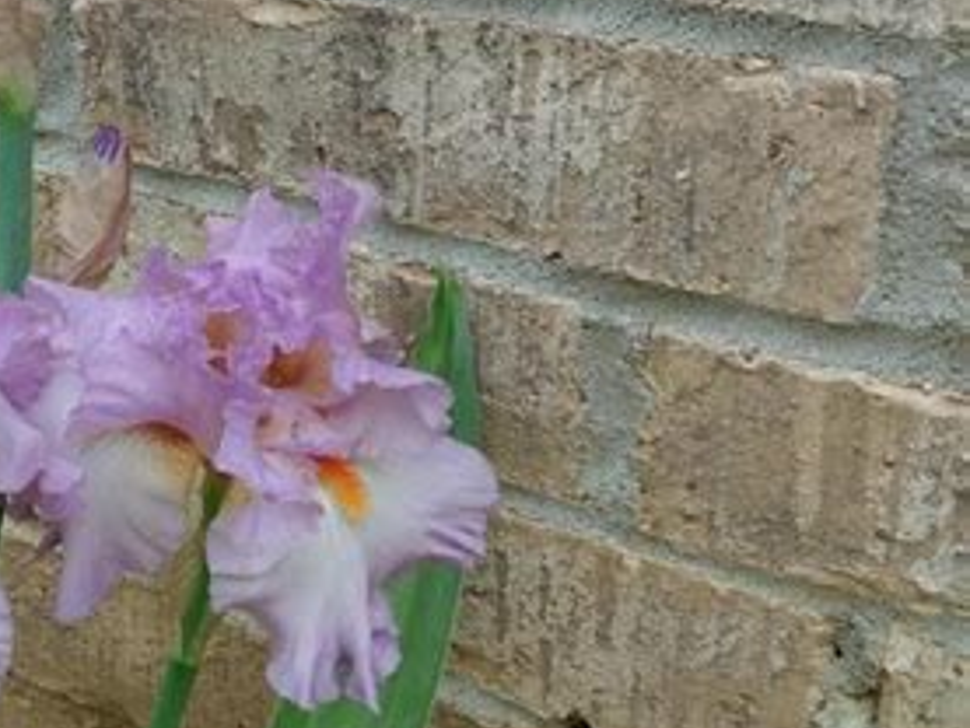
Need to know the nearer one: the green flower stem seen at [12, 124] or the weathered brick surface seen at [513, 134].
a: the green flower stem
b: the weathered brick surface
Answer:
a
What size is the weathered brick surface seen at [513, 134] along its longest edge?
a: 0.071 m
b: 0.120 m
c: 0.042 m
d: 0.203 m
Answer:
d
